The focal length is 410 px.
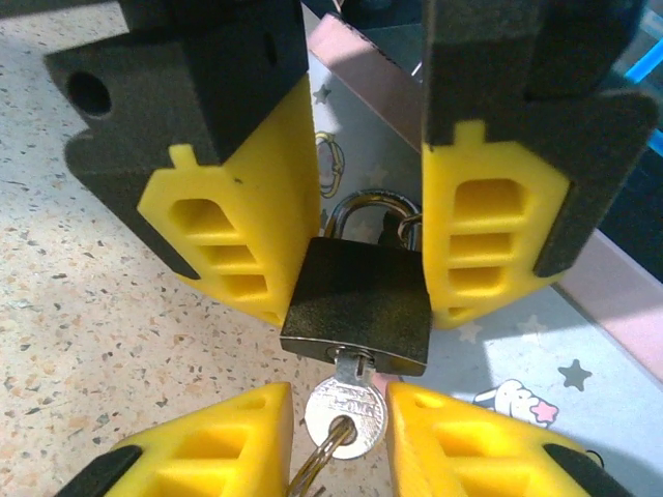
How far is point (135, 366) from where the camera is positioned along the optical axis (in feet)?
0.451

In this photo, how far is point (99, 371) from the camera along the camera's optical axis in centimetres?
13.0

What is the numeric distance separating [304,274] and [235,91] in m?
0.046

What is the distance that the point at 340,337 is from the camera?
8.6cm

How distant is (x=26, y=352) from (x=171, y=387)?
0.044m

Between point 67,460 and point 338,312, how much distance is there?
0.293ft

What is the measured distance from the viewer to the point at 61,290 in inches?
5.55

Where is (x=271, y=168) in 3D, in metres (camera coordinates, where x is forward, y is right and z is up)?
(0.076, -0.011, 0.016)

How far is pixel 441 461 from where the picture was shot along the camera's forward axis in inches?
2.33

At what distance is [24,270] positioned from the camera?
13.8cm

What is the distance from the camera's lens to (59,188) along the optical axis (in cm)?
16.8

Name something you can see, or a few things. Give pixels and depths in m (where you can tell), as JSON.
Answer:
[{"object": "small dark padlock", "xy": [357, 300], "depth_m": 0.091}, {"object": "pastel cartoon tin", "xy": [497, 352]}, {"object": "key", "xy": [347, 409], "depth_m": 0.084}]

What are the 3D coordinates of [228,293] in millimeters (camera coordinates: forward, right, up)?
(88, -23, -9)

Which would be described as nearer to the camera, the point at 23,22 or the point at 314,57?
the point at 314,57

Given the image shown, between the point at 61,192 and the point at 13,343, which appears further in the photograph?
the point at 61,192

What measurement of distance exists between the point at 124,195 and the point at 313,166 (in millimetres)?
51

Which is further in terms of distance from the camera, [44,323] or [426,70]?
[44,323]

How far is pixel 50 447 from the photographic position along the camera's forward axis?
0.363ft
